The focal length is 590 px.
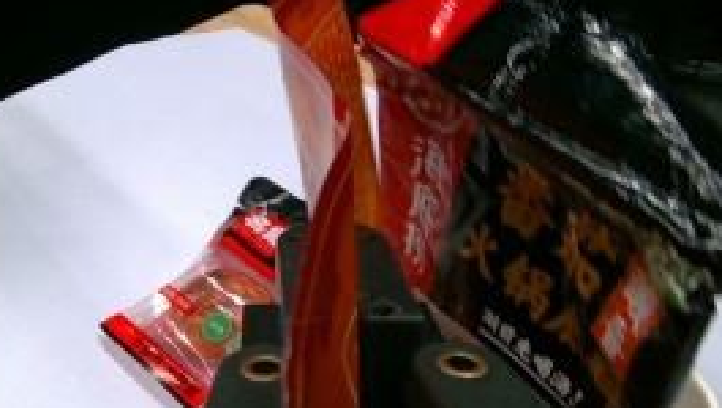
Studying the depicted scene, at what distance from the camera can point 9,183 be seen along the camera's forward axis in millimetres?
453

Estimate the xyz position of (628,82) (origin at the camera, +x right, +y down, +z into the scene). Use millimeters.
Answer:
(57, -26, 138)

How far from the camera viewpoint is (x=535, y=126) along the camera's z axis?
0.148 m

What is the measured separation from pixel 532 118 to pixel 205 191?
1.087 feet

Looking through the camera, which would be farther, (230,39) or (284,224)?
(230,39)

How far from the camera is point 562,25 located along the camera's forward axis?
0.518 feet

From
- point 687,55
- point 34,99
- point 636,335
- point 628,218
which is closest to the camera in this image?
point 628,218

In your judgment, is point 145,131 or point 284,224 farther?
point 145,131

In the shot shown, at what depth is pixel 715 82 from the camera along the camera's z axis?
1.761m

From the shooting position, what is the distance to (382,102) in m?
0.231

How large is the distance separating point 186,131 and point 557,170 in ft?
1.353

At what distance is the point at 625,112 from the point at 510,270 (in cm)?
7.7

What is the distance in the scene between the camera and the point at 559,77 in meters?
0.150

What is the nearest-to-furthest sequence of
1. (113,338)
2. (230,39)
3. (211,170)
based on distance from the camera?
1. (113,338)
2. (211,170)
3. (230,39)

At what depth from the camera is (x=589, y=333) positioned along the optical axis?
16.9cm

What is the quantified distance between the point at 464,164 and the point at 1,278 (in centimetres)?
33.2

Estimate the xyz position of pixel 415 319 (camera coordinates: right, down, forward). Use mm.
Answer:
(7, 16, 81)

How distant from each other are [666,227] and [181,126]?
45.2 cm

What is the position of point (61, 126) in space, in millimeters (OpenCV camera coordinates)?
(-276, -72, 516)

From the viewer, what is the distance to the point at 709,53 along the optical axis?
1866 millimetres

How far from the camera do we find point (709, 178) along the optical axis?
0.385ft

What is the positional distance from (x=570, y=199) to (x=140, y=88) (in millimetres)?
491

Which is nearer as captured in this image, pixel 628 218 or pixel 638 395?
pixel 628 218
